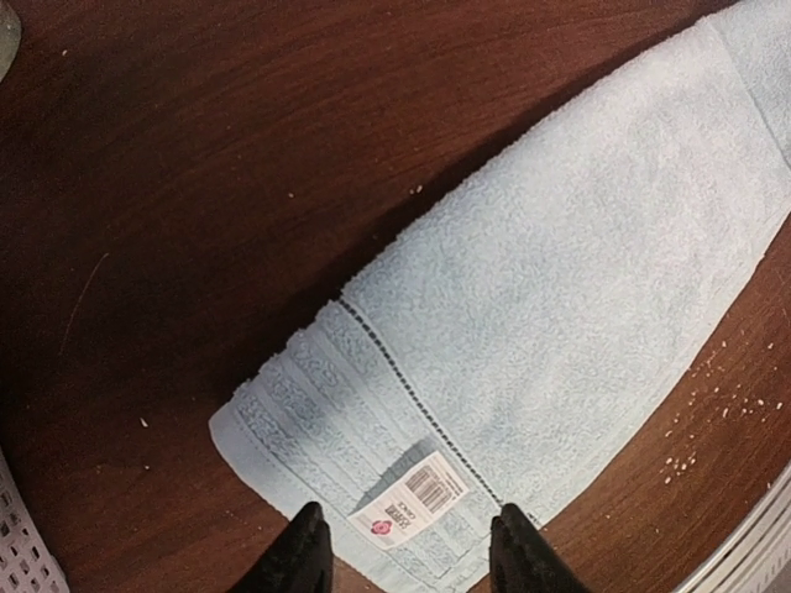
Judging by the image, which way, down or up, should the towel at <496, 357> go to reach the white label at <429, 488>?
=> down
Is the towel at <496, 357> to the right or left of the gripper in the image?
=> right
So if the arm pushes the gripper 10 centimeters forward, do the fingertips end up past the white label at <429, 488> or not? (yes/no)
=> yes
